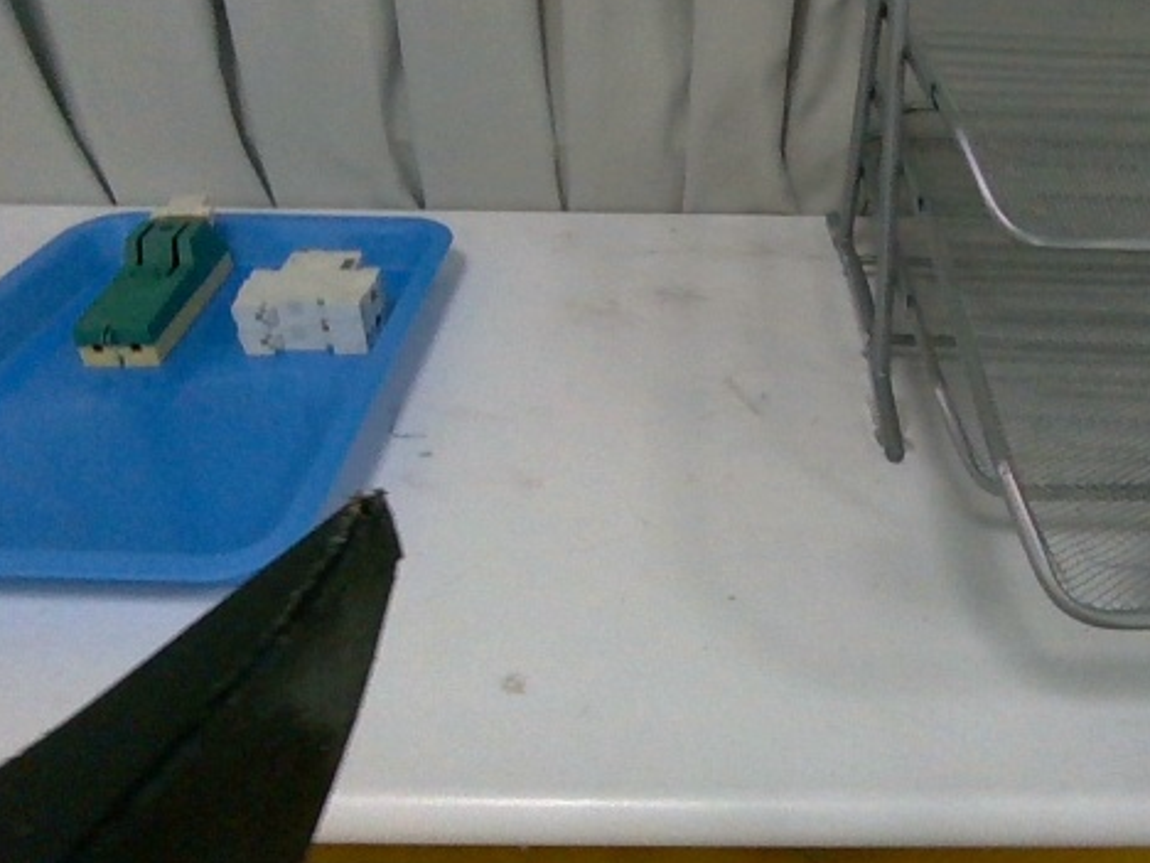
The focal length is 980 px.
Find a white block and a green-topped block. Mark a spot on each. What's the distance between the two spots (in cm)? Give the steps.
White block: pixel (310, 303), depth ≈ 56.4 cm
Green-topped block: pixel (151, 298), depth ≈ 57.6 cm
Gap across the image ≈ 10.0 cm
Depth gap = 57.6 − 56.4 = 1.2 cm
Total distance = √(gap across the image² + depth gap²) = √(10.0² + 1.2²) = 10.1 cm
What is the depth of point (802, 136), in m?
0.709
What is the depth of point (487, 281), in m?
0.665
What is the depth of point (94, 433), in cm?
51.9
